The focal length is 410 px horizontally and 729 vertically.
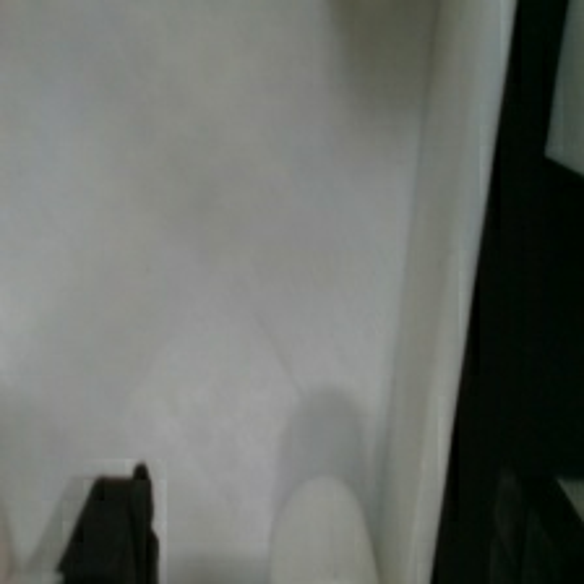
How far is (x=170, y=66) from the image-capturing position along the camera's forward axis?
11.1 cm

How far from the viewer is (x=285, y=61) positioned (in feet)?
0.370

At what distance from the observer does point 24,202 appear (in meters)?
0.112

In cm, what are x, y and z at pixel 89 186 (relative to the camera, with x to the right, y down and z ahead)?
(-5.7, -1.6, 11.4)

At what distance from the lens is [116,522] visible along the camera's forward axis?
7.3 centimetres

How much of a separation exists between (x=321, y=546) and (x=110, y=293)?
0.076 m

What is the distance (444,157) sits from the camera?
4.70 inches

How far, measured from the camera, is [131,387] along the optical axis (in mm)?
126

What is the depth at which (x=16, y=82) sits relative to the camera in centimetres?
10.7

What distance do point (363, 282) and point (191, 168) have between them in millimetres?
54

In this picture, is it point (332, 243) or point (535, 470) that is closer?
point (332, 243)

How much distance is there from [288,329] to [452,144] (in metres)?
0.057

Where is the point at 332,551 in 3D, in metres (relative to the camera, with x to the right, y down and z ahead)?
(0.011, 0.045, 0.126)

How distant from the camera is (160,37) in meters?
0.109

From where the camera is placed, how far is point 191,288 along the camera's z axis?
122mm

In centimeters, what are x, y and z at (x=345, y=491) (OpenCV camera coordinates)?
(1.6, 3.8, 13.5)

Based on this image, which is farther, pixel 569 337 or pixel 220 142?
pixel 569 337

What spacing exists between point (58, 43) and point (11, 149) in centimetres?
2.1

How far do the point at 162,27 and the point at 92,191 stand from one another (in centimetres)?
3.2

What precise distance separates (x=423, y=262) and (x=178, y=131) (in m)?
0.075

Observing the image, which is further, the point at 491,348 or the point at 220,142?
the point at 491,348
